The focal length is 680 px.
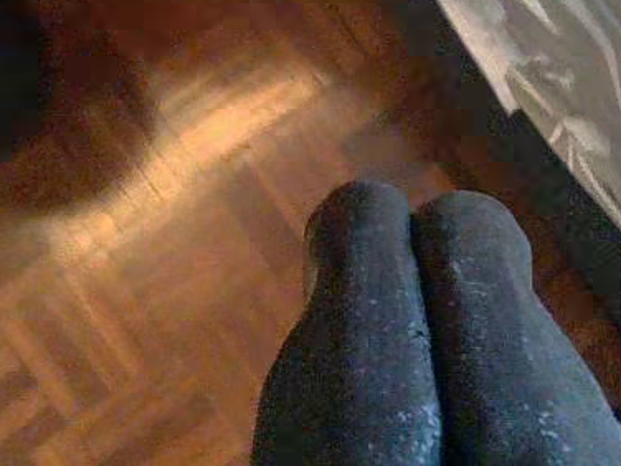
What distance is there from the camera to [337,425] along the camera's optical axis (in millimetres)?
57

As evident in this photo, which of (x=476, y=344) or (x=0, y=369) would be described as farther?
(x=0, y=369)

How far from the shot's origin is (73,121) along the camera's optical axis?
26.74 inches

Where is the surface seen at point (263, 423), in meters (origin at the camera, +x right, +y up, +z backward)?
(-0.004, -0.019, -0.067)

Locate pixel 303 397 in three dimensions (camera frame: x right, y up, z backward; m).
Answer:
(-0.001, -0.015, -0.062)

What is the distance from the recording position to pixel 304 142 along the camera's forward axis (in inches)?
26.56

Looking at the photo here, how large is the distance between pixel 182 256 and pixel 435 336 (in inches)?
24.71

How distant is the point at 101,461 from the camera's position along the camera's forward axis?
26.81 inches

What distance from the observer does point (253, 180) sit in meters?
0.677

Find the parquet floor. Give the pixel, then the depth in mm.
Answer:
(141, 288), 681 mm

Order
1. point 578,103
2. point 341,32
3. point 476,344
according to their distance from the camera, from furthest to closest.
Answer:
point 341,32 → point 578,103 → point 476,344

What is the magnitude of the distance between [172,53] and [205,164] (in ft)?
0.386

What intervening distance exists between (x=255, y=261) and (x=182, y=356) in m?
0.117

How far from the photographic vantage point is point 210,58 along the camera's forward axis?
2.212 feet

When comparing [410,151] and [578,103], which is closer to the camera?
[578,103]

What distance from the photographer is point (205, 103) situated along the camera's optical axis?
0.676m

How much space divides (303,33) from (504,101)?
277mm

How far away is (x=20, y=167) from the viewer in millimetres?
680
